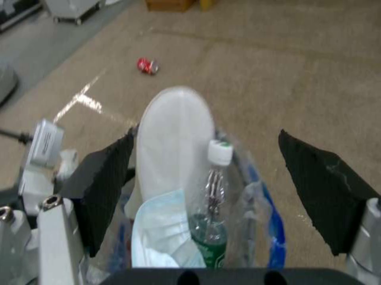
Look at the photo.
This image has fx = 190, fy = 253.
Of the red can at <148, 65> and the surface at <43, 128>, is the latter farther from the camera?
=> No
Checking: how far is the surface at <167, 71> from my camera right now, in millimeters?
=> 1088 mm
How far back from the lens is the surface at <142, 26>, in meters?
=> 1.536 m
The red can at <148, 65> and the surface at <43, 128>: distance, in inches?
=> 36.0 in
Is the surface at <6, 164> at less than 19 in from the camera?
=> No
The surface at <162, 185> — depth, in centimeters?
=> 26.5 cm
